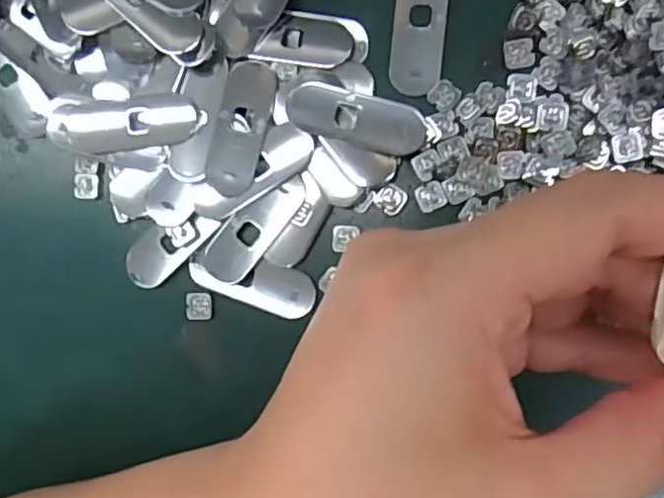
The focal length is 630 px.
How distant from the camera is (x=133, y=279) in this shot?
0.814ft

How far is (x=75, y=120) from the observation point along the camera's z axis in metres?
0.24

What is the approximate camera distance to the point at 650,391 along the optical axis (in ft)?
0.40

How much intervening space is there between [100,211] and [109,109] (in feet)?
0.13

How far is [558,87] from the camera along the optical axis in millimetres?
219

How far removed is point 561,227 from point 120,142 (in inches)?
6.98

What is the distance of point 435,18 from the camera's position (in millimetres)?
228

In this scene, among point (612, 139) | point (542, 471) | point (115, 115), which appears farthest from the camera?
point (115, 115)

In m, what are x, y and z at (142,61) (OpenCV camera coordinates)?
(-0.070, -0.070, 0.234)

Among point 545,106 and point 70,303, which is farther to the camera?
point 70,303

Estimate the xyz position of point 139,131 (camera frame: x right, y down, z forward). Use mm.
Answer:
(-72, -44, 235)

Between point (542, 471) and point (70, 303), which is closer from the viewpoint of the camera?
point (542, 471)

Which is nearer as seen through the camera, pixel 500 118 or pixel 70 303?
pixel 500 118

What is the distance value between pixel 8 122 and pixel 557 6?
21.7cm

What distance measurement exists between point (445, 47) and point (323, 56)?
4.5 centimetres

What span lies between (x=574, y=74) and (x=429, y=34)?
2.09 inches

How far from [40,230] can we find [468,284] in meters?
0.20

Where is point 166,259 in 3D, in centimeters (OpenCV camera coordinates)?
(-6.4, 0.4, 24.4)

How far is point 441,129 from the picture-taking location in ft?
0.74

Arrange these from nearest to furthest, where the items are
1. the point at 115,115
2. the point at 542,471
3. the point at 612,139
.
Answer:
the point at 542,471
the point at 612,139
the point at 115,115

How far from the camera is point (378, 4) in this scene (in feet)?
0.76

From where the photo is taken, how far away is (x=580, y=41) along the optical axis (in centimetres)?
21.6

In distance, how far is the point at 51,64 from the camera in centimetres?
24.7
